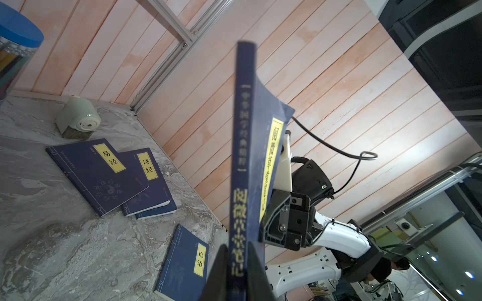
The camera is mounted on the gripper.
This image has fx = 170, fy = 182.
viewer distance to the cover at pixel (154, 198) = 47.6cm.
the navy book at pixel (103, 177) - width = 12.7cm.
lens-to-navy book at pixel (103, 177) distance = 41.3cm.
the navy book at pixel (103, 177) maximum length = 18.4cm.
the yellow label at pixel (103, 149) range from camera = 45.6cm.
